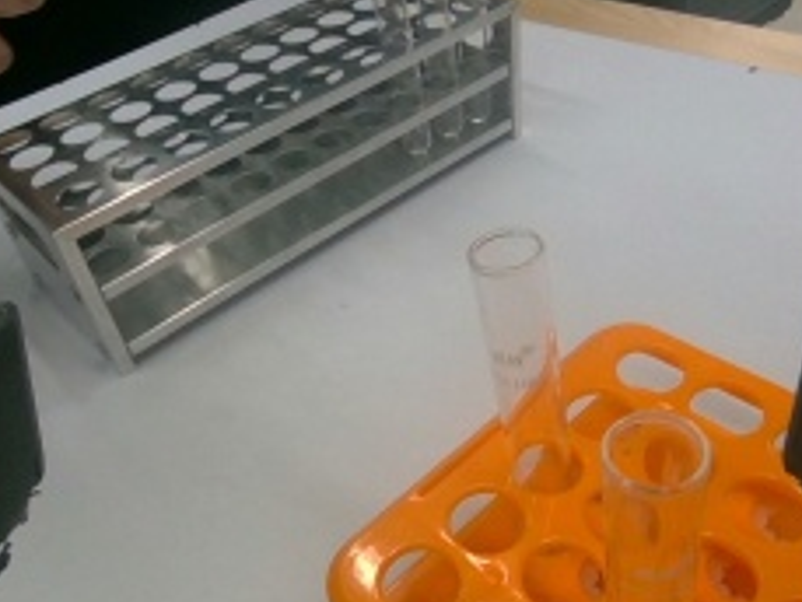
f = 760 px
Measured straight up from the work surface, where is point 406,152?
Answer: Approximately 20mm.
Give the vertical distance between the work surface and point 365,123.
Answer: Approximately 45mm.
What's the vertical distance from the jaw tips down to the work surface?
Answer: Approximately 126mm.
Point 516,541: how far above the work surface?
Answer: Approximately 45mm.
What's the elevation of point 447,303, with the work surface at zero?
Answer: Approximately 0mm.
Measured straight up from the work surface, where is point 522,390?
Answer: Approximately 82mm.
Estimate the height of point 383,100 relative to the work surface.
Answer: Approximately 51mm.
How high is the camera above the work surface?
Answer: Approximately 206mm.
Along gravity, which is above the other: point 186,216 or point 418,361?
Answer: Point 186,216.
